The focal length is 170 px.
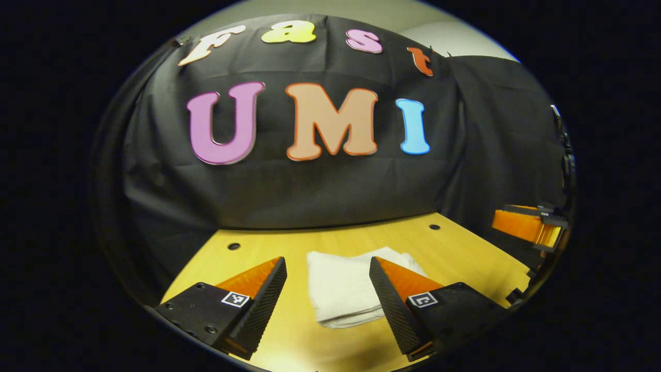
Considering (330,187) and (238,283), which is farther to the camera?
(330,187)

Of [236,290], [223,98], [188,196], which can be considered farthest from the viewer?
[188,196]

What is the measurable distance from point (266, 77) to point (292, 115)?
195 millimetres

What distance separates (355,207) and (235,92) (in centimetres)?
64.9

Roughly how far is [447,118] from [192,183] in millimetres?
1087

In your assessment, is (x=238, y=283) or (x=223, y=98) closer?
(x=238, y=283)

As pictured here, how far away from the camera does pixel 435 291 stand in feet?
0.21

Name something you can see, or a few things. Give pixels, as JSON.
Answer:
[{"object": "white cloth trousers", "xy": [343, 289]}, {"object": "yellow wooden desk", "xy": [465, 252]}]

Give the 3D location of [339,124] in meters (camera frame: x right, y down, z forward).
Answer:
(0.033, -0.244, 0.507)

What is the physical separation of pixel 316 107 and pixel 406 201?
561 millimetres

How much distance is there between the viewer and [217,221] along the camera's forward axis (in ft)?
1.82

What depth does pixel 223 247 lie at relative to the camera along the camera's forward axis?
1.766 ft

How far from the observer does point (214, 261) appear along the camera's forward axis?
449 millimetres

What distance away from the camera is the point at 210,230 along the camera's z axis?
0.57m

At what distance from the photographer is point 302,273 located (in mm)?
431

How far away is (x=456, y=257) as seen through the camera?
1.369 ft

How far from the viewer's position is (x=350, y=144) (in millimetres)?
538

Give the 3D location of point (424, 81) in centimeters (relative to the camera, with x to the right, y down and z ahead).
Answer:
(42.5, -54.8, 49.1)
